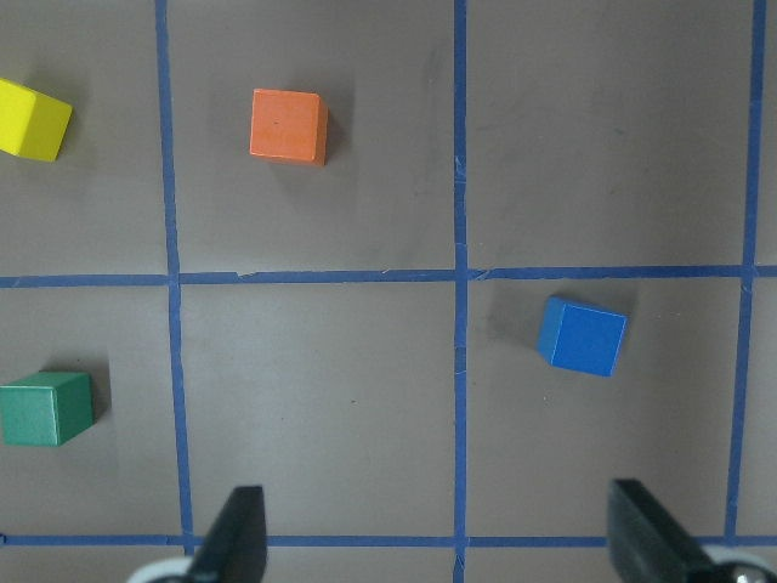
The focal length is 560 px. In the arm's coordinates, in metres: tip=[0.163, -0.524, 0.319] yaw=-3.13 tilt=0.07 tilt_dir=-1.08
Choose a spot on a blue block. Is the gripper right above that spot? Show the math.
Blue block: at (580, 334)
Spot straight below the gripper: (418, 339)
Gap right in the picture ≈ 0.122 m
Gap up in the picture ≈ 0.009 m
Picture right, in the arm's axes = (cos(yaw), sin(yaw)) = (cos(-3.13), sin(-3.13)) = (-1.000, -0.012)
Picture up, in the arm's axes = (-sin(yaw), cos(yaw)) = (0.012, -1.000)
Move = gap right × picture right + gap up × picture up = 0.122 × (-1.000, -0.012) + 0.009 × (0.012, -1.000) = (-0.122, -0.010) m
Goal = tip + move = (0.163, -0.524) + (-0.122, -0.010) = (0.041, -0.534) m
Length of the move = √((-0.122)² + (-0.010)²) = 0.122 m
Lined up (within 0.02 m)? 0.122 ≥ 0.02, so no
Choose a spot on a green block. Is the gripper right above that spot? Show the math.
Green block: at (46, 406)
Spot straight below the gripper: (418, 339)
Gap right in the picture ≈ -0.297 m
Gap up in the picture ≈ -0.042 m
Picture right, in the arm's axes = (cos(yaw), sin(yaw)) = (cos(-3.13), sin(-3.13)) = (-1.000, -0.012)
Picture up, in the arm's axes = (-sin(yaw), cos(yaw)) = (0.012, -1.000)
Move = gap right × picture right + gap up × picture up = -0.297 × (-1.000, -0.012) + (-0.042) × (0.012, -1.000) = (0.296, 0.046) m
Goal = tip + move = (0.163, -0.524) + (0.296, 0.046) = (0.459, -0.478) m
Length of the move = √(0.296² + 0.046²) = 0.300 m
Lined up (within 0.02 m)? 0.300 ≥ 0.02, so no
